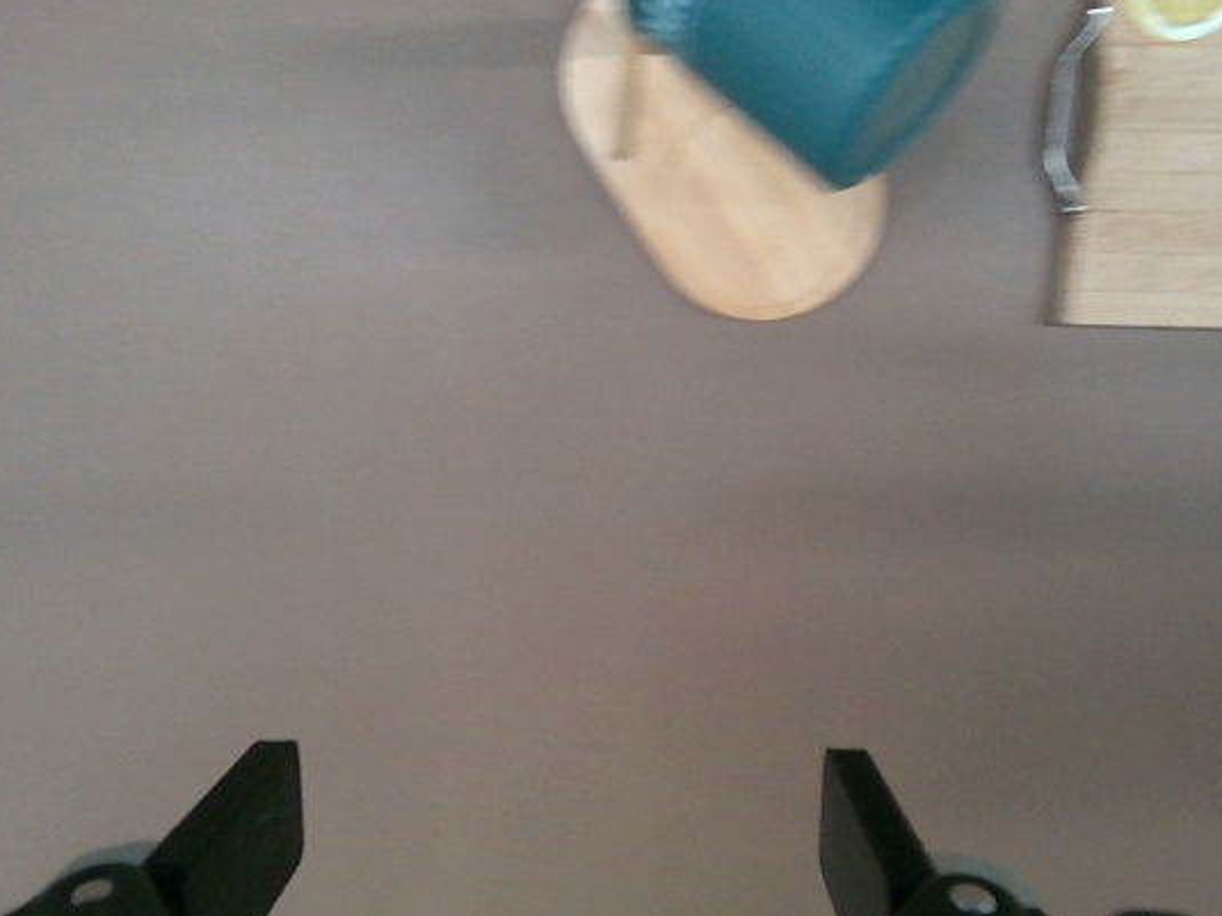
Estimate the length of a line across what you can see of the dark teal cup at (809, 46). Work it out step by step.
Actual size ≈ 11.5 cm
Edges: (663, 46), (983, 46)
Size in the image = 983 - 663 = 320 px
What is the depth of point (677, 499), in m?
0.572
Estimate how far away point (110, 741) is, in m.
0.629
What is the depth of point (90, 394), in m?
0.572
